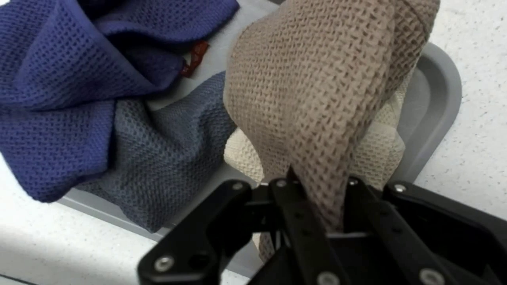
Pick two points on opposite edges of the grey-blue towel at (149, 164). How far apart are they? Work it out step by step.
True size ≈ 14.4 cm
Edge pixels: (121, 210), (198, 86)
Size in pixels = √((198 − 121)² + (210 − 86)²) = 146 px
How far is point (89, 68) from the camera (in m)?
0.210
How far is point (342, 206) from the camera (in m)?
0.123
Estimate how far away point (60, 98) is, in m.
0.221
